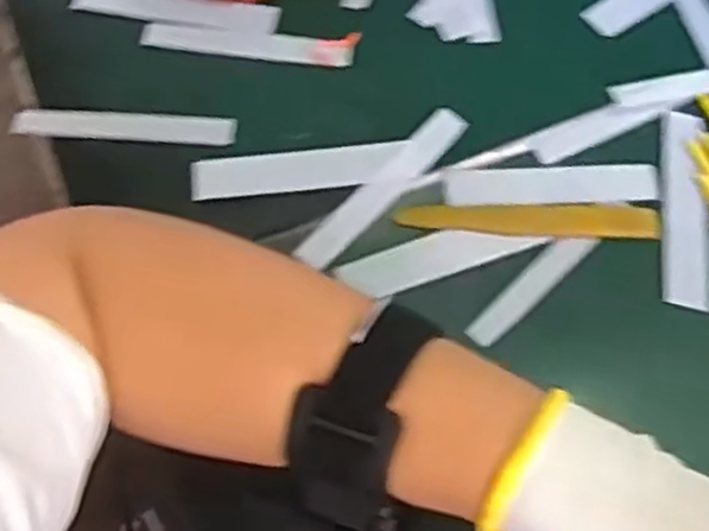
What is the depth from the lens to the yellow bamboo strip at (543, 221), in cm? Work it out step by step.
Edge pixels: (394, 221), (660, 221)
Actual span across the view ≈ 13.3 cm
Apparent span = 660 - 394 = 266 px
Focal length ≈ 870 px
Distance from the camera = focal length · actual span / apparent span = 870 · 13.3 / 266 = 43.5 cm
